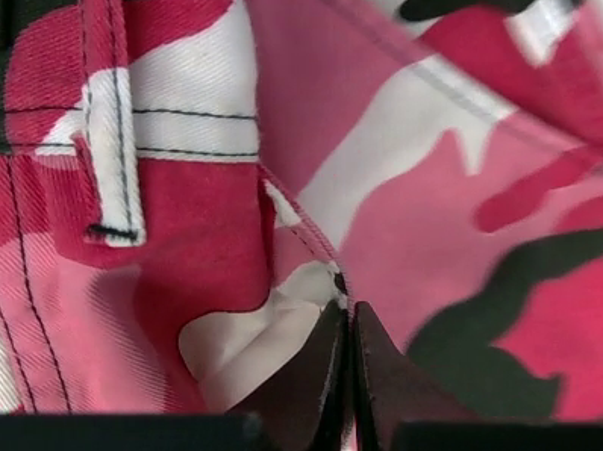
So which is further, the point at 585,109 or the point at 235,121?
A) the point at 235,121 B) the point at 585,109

B)

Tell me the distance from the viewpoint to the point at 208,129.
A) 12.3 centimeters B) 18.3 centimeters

A)

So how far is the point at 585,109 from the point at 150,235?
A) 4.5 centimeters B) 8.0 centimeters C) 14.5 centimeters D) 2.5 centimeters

C)

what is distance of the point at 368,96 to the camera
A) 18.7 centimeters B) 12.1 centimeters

A)

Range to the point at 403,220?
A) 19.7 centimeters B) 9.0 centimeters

A)

